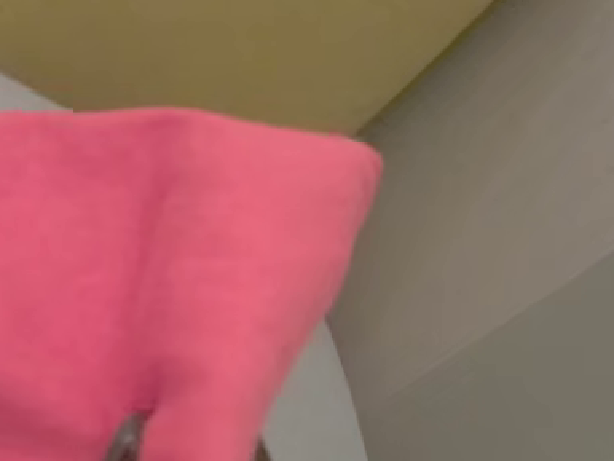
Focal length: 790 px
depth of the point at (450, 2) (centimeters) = 48.5
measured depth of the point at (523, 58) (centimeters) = 51.8
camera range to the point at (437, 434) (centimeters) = 49.7
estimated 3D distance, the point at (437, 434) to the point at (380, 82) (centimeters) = 22.0
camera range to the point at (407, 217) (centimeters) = 53.1
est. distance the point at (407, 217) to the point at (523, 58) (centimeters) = 11.3
